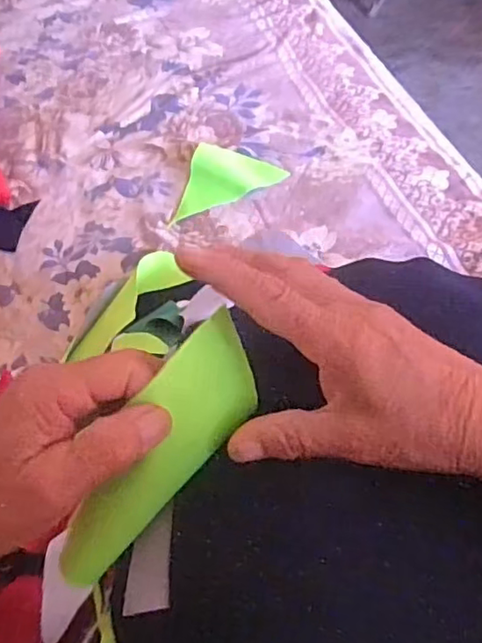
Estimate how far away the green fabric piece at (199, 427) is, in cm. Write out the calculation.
Edges: (247, 356), (60, 559)
True size ≈ 12.7 cm
Size in pixels = √((247 - 60)² + (559 - 356)²) = 276 px
Focal length ≈ 600 px
Depth = focal length × true size / size in pixels = 600 × 12.7 / 276 = 27.6 cm
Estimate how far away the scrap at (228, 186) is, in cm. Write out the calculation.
Edges: (171, 216), (289, 173)
True size ≈ 17.9 cm
Size in pixels = √((289 - 171)² + (216 - 173)²) = 126 px
Depth = focal length × true size / size in pixels = 600 × 17.9 / 126 = 85.2 cm
